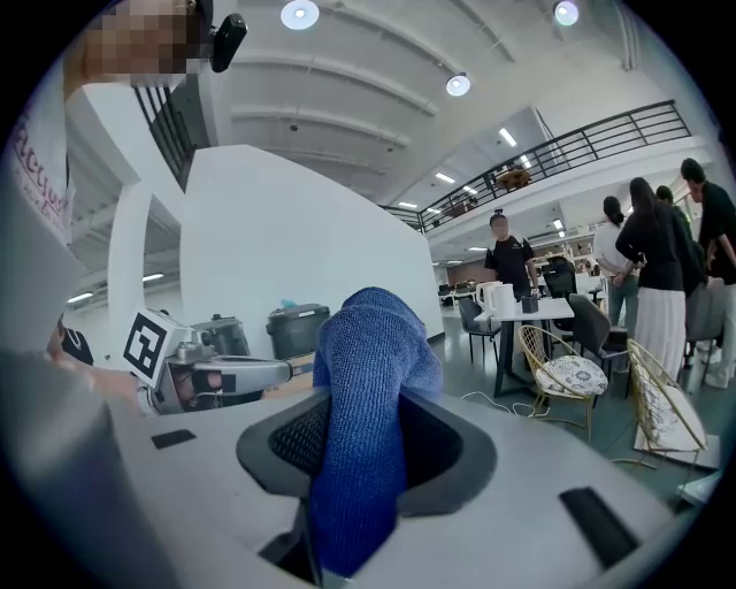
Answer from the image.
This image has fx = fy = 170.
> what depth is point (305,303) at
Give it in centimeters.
207.1 centimeters.
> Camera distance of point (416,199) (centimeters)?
733.8 centimeters.
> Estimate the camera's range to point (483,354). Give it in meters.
2.123 meters.
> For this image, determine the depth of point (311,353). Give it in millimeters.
1345 millimeters.
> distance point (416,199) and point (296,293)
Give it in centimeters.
774.1 centimeters.
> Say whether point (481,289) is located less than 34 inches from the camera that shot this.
No.
